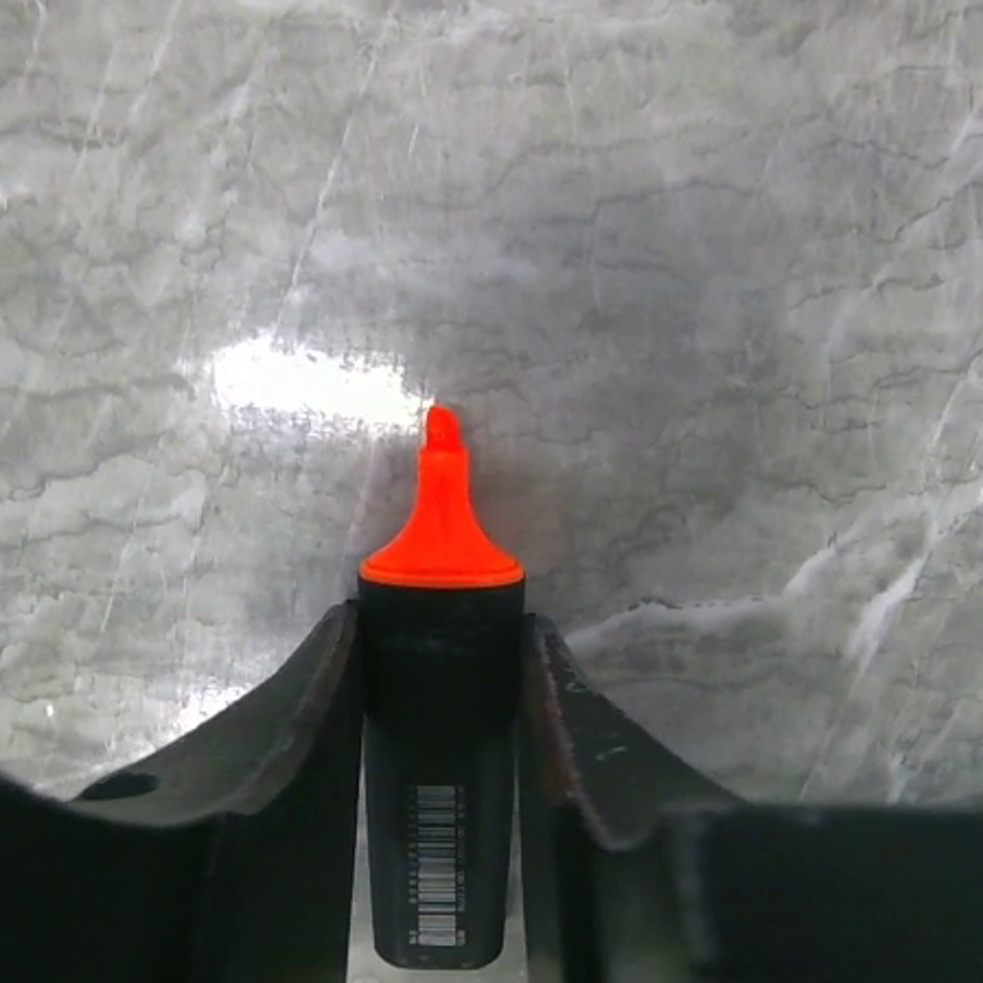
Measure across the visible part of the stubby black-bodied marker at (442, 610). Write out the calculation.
Real span ≈ 9.8 cm
Edges: (442, 408), (442, 968)
Span in the image = 968 − 408 = 560 px
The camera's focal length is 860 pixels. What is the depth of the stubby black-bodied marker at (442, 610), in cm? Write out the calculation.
Depth = focal length × real span / span in the image = 860 × 9.8 / 560 = 15.1 cm
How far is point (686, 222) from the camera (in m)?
0.14
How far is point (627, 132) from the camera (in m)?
0.14
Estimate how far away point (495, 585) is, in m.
0.14
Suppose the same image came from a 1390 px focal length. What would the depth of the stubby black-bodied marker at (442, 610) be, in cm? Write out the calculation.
Depth = focal length × real span / span in the image = 1390 × 9.8 / 560 = 24.3 cm
